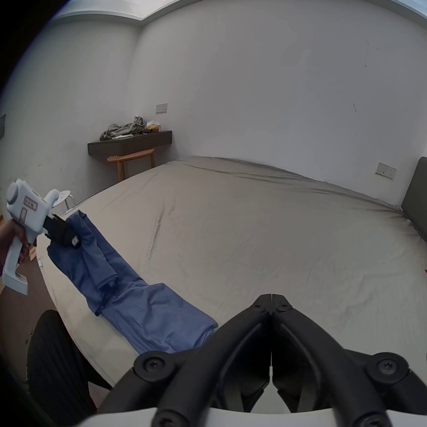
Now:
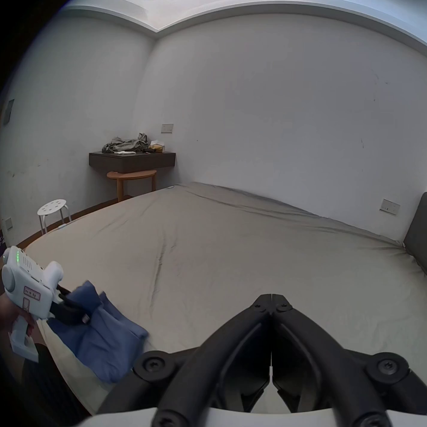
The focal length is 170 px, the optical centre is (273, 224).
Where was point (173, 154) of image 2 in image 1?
[170, 132]
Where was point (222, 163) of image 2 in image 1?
[217, 135]
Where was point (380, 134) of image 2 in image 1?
[372, 98]
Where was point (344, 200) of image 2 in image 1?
[339, 164]
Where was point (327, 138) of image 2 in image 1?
[318, 104]
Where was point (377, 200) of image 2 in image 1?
[372, 164]
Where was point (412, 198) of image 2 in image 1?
[409, 162]
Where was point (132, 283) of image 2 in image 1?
[134, 243]
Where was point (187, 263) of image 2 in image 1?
[183, 222]
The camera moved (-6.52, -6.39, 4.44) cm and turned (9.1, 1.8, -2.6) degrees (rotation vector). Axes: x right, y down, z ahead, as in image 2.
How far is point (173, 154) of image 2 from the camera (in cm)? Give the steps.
In image 1: (170, 132)
Lens distortion: too large to triangulate
Depth ≈ 140.7 cm
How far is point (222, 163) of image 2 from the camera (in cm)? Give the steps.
In image 1: (217, 135)
Lens distortion: too large to triangulate
Depth ≈ 137.4 cm
